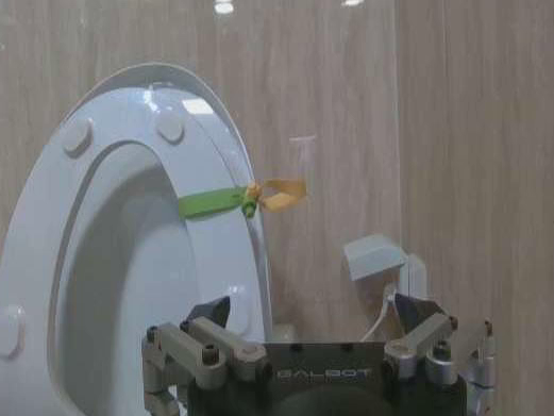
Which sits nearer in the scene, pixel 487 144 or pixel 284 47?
pixel 487 144

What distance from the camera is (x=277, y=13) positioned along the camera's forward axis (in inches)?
29.45

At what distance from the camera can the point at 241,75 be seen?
75.1 cm

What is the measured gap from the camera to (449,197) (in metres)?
0.589

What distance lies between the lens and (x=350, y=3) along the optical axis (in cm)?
74.0

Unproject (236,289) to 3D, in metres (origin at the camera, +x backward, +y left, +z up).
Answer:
(-0.429, 0.049, -0.075)

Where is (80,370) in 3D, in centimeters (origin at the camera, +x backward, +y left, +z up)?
(-51.4, 28.2, -17.5)

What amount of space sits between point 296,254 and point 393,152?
0.880 feet

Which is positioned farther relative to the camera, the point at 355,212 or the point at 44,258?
the point at 355,212

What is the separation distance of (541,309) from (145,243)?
0.548m

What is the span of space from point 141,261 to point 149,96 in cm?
20.0

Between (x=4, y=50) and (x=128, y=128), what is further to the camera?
(x=4, y=50)

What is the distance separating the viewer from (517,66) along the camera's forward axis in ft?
1.330

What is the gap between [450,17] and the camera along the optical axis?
1.874ft

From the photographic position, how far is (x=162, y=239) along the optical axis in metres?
0.558

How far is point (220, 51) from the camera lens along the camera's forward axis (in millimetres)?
754

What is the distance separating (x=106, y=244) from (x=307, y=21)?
518 mm

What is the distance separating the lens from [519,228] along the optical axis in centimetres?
40.8

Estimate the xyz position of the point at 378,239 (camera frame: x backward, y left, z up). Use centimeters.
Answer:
(-69.0, -20.7, -4.8)

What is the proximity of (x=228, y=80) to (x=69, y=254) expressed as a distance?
405 mm

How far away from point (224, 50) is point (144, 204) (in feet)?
1.101
